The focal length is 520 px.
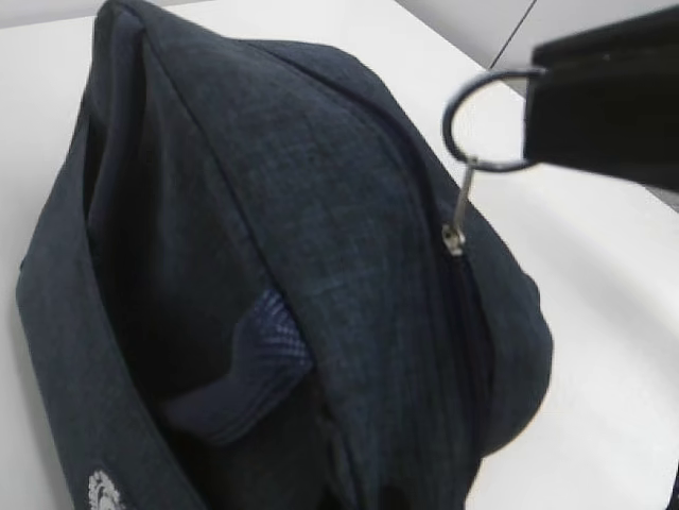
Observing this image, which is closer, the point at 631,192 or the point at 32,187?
the point at 32,187

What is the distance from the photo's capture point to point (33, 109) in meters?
0.365

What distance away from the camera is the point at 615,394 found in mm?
405

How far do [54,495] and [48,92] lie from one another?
269 millimetres

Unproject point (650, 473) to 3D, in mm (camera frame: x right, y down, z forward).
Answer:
(223, 168, 380)

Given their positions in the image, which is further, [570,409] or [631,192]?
[631,192]

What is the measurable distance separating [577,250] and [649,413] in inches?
5.66

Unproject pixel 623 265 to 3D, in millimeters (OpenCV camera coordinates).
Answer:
(258, 22, 483)

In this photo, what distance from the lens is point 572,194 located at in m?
0.507

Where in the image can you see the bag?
[266, 267]

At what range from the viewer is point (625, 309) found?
45.6cm

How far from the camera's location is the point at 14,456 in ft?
0.845

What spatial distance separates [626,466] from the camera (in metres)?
0.376

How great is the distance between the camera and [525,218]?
0.470 meters

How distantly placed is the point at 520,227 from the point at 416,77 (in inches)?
7.49

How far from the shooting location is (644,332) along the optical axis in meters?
0.449

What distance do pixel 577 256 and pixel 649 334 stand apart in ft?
0.284
